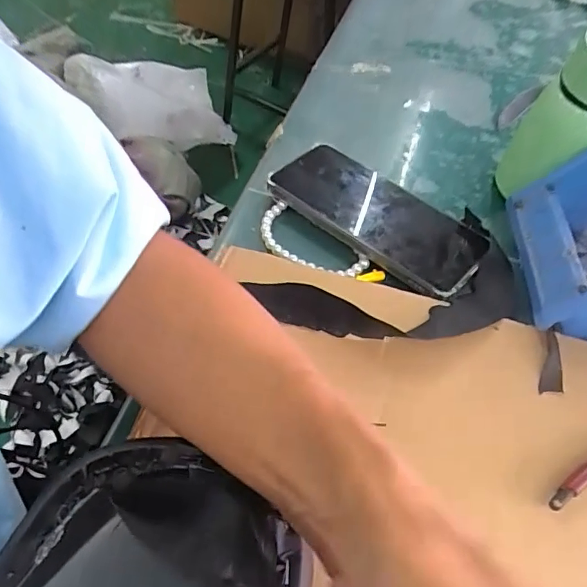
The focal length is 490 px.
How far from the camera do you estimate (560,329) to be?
1.039 ft

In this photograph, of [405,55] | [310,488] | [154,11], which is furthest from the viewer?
[154,11]

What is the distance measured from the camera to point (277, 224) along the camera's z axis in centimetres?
38.9

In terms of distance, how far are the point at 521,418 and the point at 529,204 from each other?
0.162 meters

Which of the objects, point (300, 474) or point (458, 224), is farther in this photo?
point (458, 224)

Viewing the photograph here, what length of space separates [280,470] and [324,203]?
0.254m

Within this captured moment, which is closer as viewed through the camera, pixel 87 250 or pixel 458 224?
pixel 87 250

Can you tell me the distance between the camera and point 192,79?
1817 millimetres

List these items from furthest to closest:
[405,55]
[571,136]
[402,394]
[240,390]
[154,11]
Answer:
[154,11], [405,55], [571,136], [402,394], [240,390]

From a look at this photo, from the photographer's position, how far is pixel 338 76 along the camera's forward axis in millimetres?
524

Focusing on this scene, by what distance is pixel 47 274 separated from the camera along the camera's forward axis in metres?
0.195

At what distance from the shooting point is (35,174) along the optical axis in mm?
186

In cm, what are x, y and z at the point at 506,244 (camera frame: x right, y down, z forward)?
(16.3, -3.6, 39.1)

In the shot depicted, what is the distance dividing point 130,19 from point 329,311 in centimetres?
263.5

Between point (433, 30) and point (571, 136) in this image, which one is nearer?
point (571, 136)

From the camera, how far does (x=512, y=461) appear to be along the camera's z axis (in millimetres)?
260

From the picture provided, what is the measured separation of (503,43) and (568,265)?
0.414 m

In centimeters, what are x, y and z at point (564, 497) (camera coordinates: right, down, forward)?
(13.9, 10.6, 24.9)

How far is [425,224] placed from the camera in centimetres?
36.8

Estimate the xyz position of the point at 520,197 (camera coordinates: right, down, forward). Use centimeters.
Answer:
(16.3, -6.7, 37.1)

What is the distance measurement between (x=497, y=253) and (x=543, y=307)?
0.247ft

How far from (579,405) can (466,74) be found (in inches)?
15.58

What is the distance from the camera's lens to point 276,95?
2078 mm
